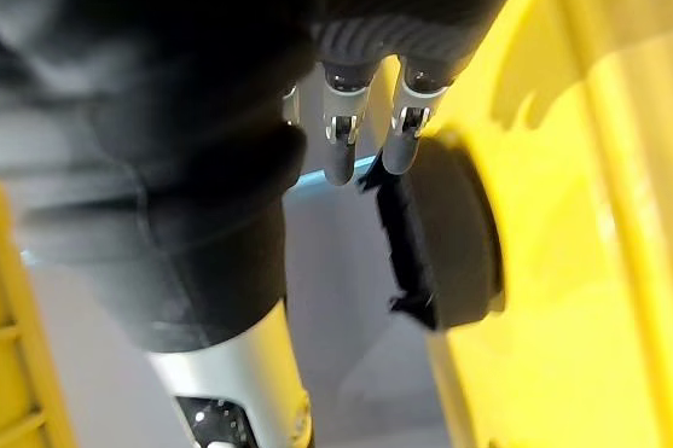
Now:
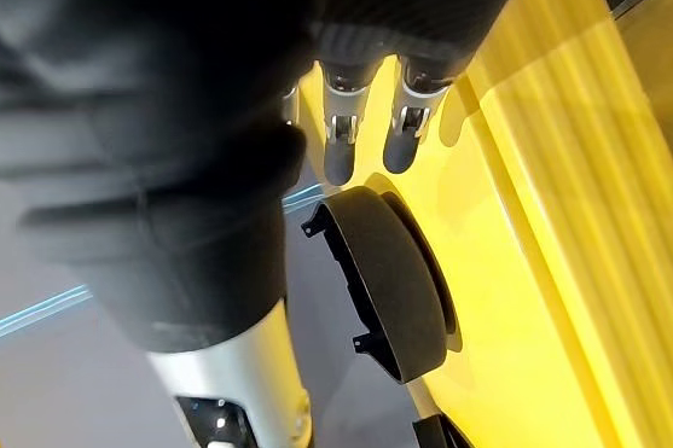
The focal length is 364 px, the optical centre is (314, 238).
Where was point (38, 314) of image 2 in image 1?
hidden
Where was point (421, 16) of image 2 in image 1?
on the gripper
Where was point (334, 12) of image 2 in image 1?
on the gripper
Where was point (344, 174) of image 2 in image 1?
on the gripper
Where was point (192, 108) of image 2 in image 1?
on the gripper
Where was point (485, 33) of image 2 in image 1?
on the gripper
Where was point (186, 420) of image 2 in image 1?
on the gripper
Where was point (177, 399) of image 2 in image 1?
on the gripper
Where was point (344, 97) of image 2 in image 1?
on the gripper
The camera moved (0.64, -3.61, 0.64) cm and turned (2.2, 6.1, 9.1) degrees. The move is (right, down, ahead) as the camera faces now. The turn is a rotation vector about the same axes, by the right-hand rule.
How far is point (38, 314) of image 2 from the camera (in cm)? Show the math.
Match in image 1: hidden, so can't triangulate
Depth ≈ 84.7 cm
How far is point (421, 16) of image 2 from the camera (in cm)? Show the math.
Match in image 1: it moves with the camera, so can't triangulate
Depth ≈ 7.4 cm
